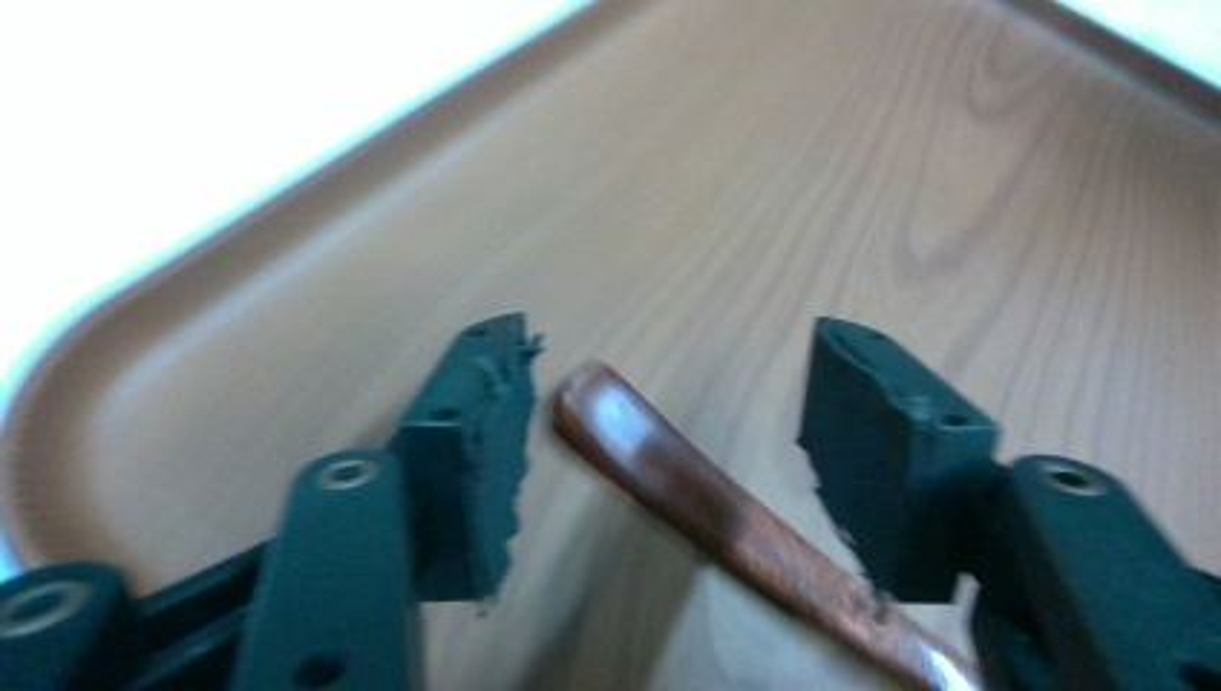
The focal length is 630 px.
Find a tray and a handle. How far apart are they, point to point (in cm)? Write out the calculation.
Tray: pixel (804, 185), depth: about 18.3 cm
Handle: pixel (692, 499), depth: about 9.9 cm
Difference in the image plane: about 8.4 cm
Depth difference = 18.3 - 9.9 = 8.4 cm
Total distance = sqrt(difference in the image plane^2 + depth difference^2) = sqrt(8.4^2 + 8.4^2) = 11.9 cm
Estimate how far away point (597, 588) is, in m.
0.11
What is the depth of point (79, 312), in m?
0.10
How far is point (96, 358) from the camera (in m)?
0.10
